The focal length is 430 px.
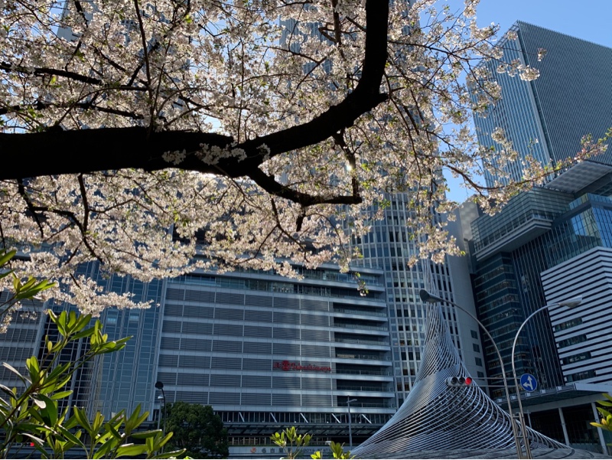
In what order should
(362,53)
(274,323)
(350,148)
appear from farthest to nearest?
(274,323)
(350,148)
(362,53)

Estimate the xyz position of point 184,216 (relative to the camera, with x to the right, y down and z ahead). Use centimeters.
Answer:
(-258, -28, 917)

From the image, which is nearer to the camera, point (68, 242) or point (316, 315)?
point (68, 242)

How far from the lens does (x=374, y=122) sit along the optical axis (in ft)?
31.2

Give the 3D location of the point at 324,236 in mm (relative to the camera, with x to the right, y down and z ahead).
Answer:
(545, 178, 12516)

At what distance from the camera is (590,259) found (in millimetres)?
77562

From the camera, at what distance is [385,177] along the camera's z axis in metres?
9.79

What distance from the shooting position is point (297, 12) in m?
9.21

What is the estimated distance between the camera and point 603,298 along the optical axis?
74.2 metres

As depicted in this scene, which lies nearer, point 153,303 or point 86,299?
point 86,299

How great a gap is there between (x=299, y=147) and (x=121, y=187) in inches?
217

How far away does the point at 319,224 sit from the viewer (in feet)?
46.4

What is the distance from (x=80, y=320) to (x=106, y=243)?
9.43 m

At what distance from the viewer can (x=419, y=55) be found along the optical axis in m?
8.26

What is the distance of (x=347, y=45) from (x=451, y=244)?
5135mm

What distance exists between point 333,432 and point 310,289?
21975mm

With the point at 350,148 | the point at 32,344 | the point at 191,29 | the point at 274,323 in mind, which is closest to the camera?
the point at 191,29

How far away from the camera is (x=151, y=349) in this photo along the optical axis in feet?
187

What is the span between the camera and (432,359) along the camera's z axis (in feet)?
126

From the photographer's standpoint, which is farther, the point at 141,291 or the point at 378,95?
the point at 141,291

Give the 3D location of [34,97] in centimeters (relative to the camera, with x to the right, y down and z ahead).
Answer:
(-531, -259, 841)

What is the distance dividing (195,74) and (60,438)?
7851 mm

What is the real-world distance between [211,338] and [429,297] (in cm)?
4939
